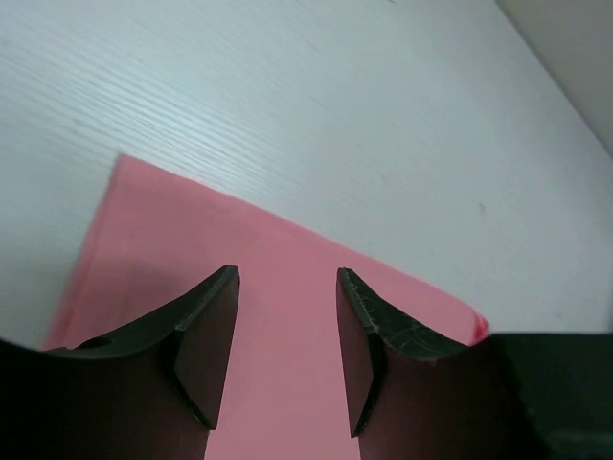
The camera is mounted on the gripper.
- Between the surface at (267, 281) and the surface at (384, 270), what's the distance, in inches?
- 4.0in
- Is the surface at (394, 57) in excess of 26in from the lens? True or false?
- False
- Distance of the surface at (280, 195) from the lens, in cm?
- 24.4cm
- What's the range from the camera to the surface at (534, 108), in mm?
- 381mm
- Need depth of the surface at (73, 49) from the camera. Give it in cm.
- 18.0cm
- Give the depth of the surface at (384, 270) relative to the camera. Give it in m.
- 0.295m
